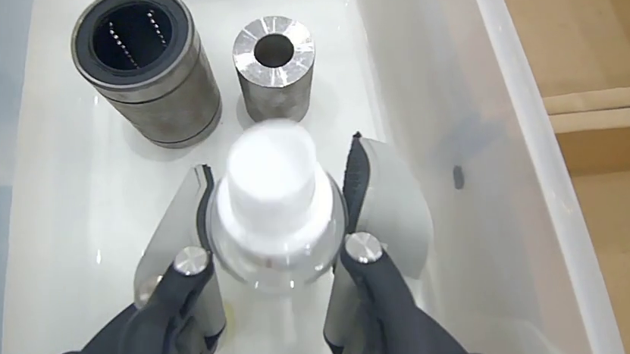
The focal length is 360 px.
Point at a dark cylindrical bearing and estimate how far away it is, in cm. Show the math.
Position in the image: (137, 45)
Opposite edges: (95, 1), (217, 123)
Size in pixels = √((217 − 95)² + (123 − 1)²) = 173 px
True size ≈ 7.8 cm
Depth = focal length × true size ÷ size in pixels = 360 × 7.8 ÷ 173 = 16.2 cm
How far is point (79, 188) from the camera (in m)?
0.199
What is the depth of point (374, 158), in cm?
10.9
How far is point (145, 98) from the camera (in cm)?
14.7
